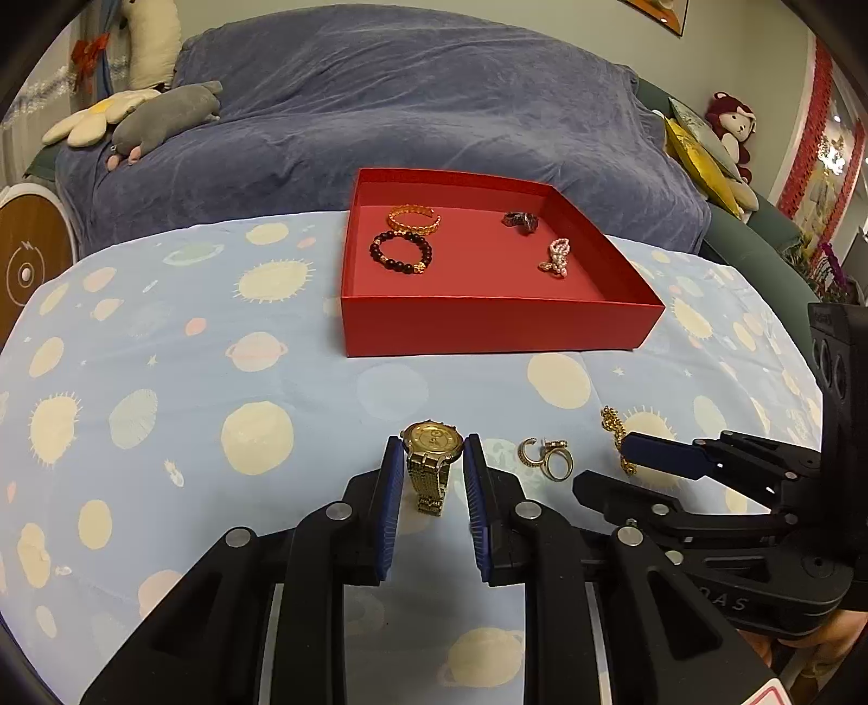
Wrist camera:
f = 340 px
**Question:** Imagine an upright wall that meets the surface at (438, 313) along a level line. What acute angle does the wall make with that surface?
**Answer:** 1°

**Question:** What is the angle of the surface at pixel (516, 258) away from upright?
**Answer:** 89°

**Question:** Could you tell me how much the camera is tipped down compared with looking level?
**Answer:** 48°

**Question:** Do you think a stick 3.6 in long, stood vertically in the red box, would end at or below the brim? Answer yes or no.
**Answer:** no

